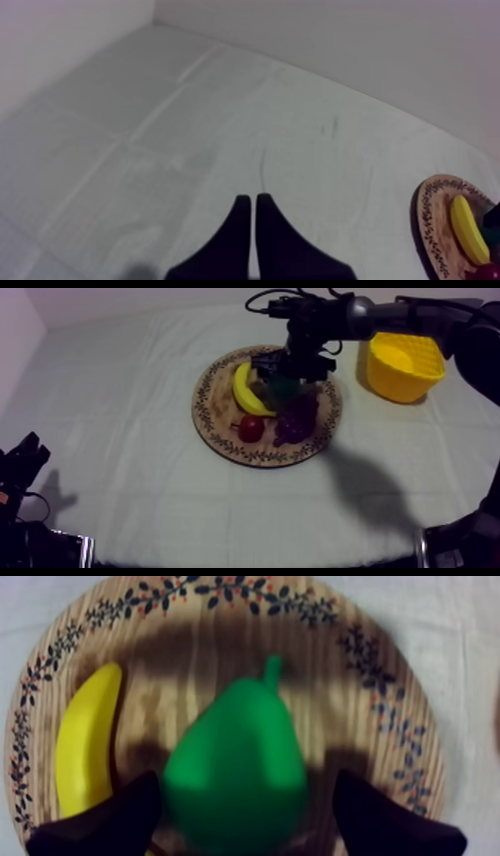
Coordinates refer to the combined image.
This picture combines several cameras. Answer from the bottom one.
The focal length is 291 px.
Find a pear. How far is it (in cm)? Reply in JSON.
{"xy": [238, 770], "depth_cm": 11.2}
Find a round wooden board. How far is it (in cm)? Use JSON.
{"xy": [222, 665], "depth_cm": 15.3}
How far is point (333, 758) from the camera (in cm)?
15.0
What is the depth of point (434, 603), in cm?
15.3
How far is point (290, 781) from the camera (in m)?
0.118
